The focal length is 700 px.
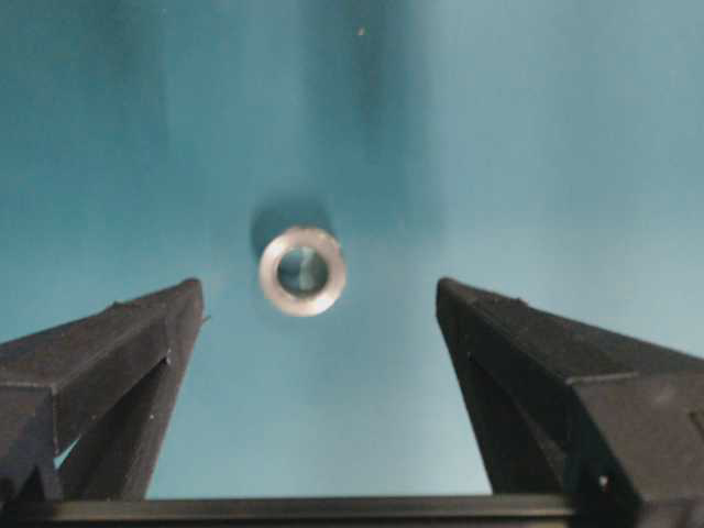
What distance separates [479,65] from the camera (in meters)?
0.203

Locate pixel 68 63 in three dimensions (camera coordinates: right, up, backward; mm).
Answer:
(-77, 56, -200)

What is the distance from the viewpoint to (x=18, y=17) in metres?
0.198

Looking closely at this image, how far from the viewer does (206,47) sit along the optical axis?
20.0 centimetres

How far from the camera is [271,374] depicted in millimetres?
212

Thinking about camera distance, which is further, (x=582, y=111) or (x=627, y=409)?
(x=582, y=111)

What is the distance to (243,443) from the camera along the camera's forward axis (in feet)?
0.705

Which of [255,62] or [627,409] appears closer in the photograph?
[627,409]

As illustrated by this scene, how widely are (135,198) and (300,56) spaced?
63mm

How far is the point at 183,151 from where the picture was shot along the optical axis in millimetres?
203

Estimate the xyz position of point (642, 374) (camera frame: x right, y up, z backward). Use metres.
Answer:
(0.037, -0.014, -0.086)

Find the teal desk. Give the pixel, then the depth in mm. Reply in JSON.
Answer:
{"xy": [528, 132], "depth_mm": 206}

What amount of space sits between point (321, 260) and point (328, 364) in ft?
0.105

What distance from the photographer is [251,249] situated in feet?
0.678

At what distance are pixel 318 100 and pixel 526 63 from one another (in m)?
0.061

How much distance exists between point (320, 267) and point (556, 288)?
7.1cm

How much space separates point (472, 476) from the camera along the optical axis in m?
0.219
